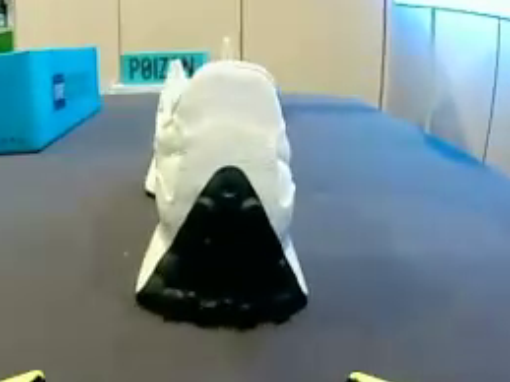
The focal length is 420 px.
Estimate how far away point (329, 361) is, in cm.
17.8
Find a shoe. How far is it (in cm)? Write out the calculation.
Location: (223, 262)
Edge pixels: (221, 62), (221, 325)
Apparent size = 325 - 62 = 263 px
Actual size ≈ 12.7 cm
Depth = focal length × actual size / apparent size = 420 × 12.7 / 263 = 20.3 cm
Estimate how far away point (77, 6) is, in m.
2.38
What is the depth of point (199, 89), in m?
0.18
